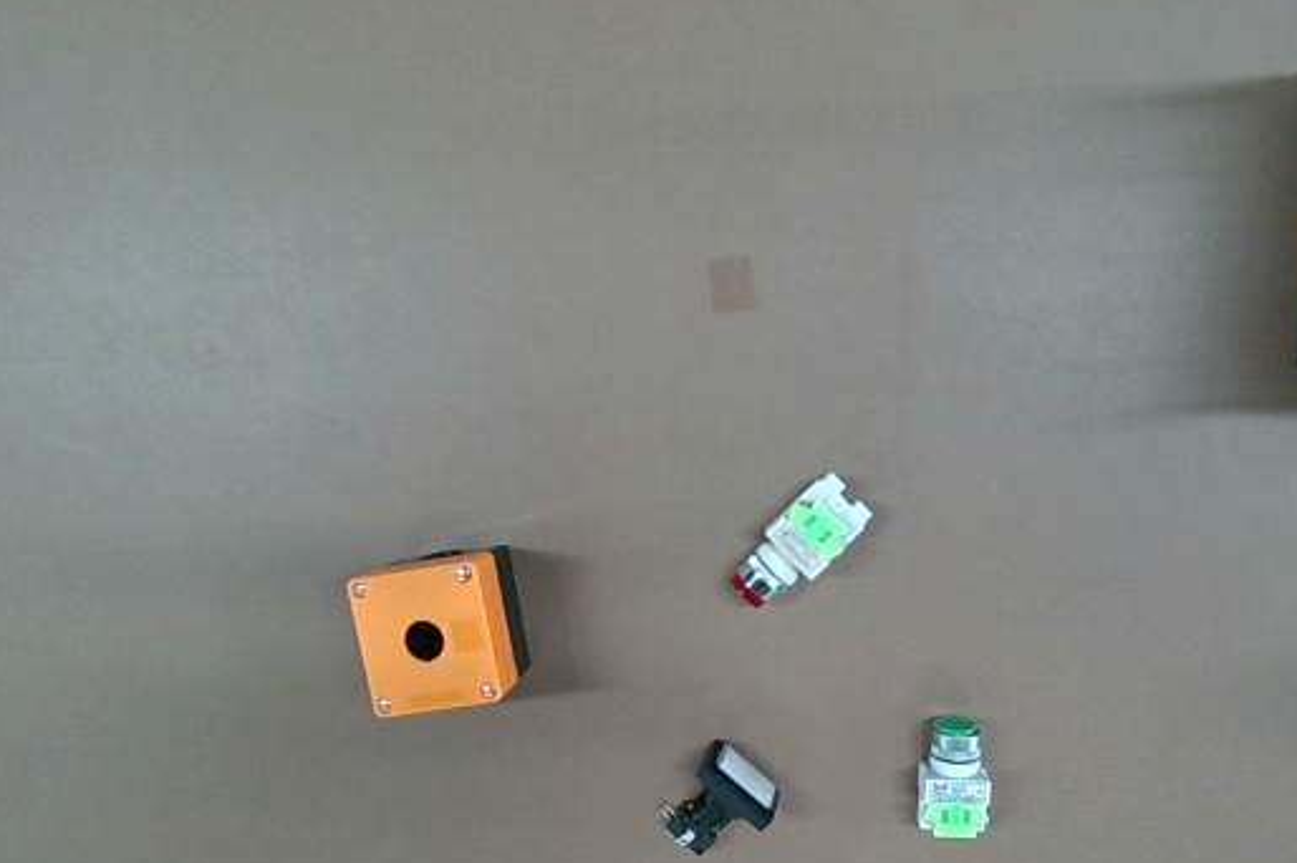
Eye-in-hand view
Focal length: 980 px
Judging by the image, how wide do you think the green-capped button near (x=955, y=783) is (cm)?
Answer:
4.1cm
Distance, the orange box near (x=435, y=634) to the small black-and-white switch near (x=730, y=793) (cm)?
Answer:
18.6cm
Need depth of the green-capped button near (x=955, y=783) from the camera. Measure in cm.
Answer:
54.9cm
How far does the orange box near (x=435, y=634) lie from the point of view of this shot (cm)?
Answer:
52.7cm
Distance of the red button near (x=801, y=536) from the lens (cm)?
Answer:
53.3cm
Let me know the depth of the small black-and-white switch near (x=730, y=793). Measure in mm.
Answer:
552mm
